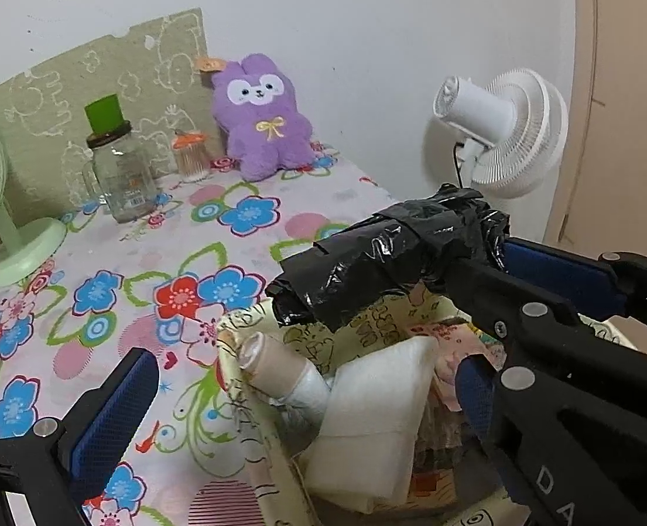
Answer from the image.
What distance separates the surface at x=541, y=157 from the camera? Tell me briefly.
The surface at x=541, y=157 lies at roughly 54.7 cm from the camera.

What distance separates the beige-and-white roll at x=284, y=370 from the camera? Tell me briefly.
The beige-and-white roll at x=284, y=370 lies at roughly 18.2 cm from the camera.

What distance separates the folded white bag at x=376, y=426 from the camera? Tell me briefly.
The folded white bag at x=376, y=426 lies at roughly 15.6 cm from the camera.

